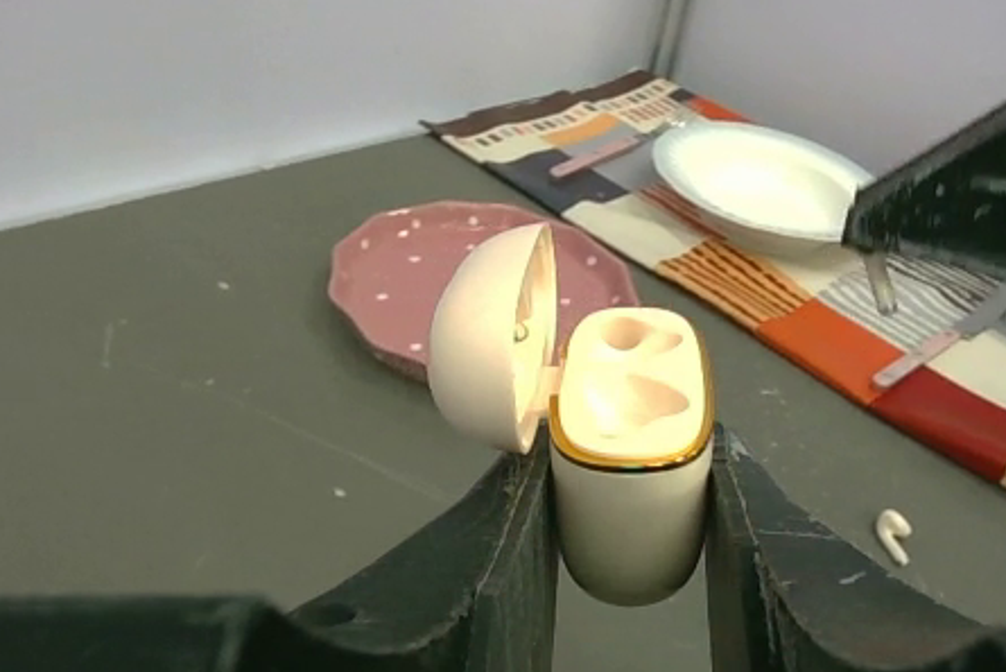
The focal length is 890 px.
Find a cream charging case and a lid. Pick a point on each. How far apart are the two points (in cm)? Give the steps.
Cream charging case: at (627, 401), depth ≈ 12.2 cm
Lid: at (491, 333), depth ≈ 11.0 cm
Offset in the image plane ≈ 1.9 cm
Depth offset = 12.2 − 11.0 = 1.2 cm
Total distance = √(offset in the image plane² + depth offset²) = √(1.9² + 1.2²) = 2.2 cm
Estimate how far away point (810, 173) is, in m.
0.794
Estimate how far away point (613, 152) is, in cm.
80.8
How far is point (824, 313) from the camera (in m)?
0.654
